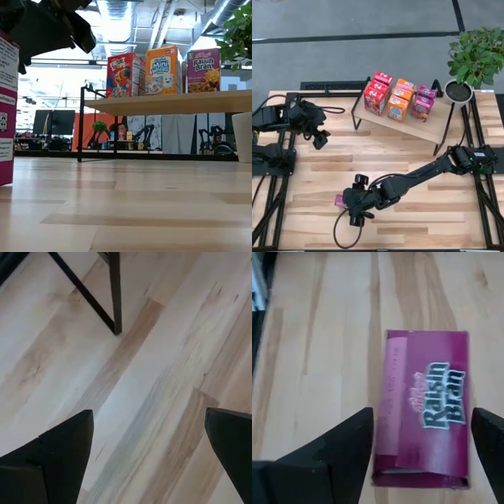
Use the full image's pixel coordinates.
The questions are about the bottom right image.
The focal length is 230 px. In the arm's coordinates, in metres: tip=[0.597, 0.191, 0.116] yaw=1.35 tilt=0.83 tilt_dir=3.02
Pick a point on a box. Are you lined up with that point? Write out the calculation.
Box: at (425, 403)
Where the gripper would land if it went straight down: (424, 417)
Error right in the picture ≈ 0.001 m
Error up in the picture ≈ -0.001 m
Picture right, in the arm's axes = (cos(yaw), sin(yaw)) = (cos(1.35), sin(1.35)) = (0.219, 0.976)
Picture up, in the arm's axes = (-sin(yaw), cos(yaw)) = (-0.976, 0.219)
Move = error right × picture right + error up × picture up = 0.001 × (0.219, 0.976) + (-0.001) × (-0.976, 0.219) = (0.001, 0.001) m
New position = tip + move = (0.597, 0.191) + (0.001, 0.001) = (0.598, 0.192) m
Length of the move = √(0.001² + 0.001²) = 0.001 m
Lined up (within 0.02 m)? 0.001 < 0.02, so yes
